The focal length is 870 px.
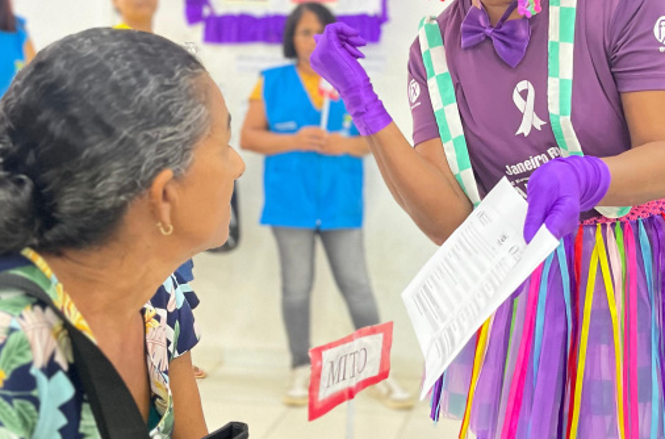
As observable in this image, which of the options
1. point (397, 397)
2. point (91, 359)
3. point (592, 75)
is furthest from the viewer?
point (397, 397)

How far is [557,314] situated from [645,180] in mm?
269

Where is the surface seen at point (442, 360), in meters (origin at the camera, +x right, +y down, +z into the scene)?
(0.12, 0.16, 0.96)

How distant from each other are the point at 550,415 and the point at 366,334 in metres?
0.41

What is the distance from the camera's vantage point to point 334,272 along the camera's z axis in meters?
3.55

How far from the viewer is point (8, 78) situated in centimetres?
327

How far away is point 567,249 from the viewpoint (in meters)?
1.37

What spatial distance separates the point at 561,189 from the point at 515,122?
0.29m

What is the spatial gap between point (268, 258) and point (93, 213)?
9.63 ft

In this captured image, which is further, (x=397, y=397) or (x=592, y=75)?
(x=397, y=397)

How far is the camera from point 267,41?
3.69 metres

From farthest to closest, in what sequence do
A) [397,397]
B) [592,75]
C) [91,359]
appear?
[397,397] > [592,75] > [91,359]

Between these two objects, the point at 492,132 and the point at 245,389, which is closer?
the point at 492,132

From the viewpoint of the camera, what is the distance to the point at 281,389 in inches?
143

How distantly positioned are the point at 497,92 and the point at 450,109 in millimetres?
89

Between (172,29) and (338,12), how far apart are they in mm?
744

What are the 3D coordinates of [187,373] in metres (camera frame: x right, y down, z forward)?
(-0.19, 0.21, 1.19)

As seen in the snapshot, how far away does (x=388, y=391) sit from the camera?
3459mm

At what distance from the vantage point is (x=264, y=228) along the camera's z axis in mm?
3834

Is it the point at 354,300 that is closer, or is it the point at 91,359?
the point at 91,359

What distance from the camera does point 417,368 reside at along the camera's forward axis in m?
3.73

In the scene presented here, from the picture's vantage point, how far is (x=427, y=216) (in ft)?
4.59

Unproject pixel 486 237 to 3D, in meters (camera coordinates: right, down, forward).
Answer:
(0.20, 0.02, 1.09)
